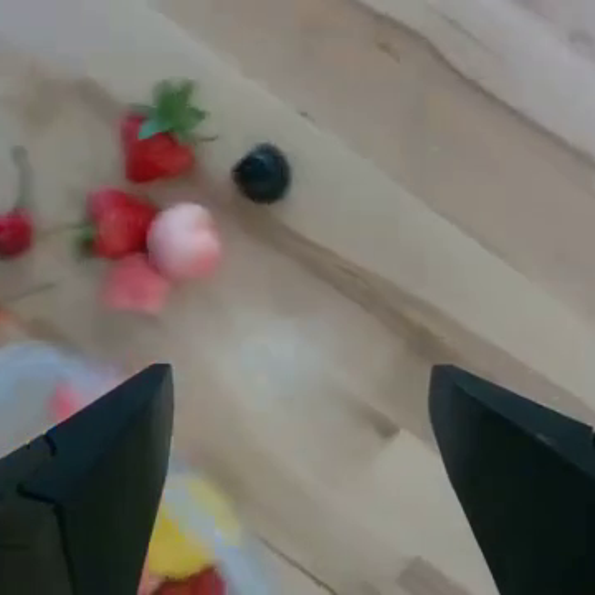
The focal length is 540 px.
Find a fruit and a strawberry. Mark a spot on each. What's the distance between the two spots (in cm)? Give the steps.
Fruit: pixel (258, 174), depth ≈ 23.7 cm
Strawberry: pixel (123, 214), depth ≈ 23.3 cm
Gap in the image plane ≈ 6.1 cm
Depth gap = 23.7 - 23.3 = 0.4 cm
Total distance = √(gap in the image plane² + depth gap²) = √(6.1² + 0.4²) = 6.1 cm
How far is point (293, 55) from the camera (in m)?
0.25
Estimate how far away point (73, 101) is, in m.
0.26
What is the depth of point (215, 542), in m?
0.25
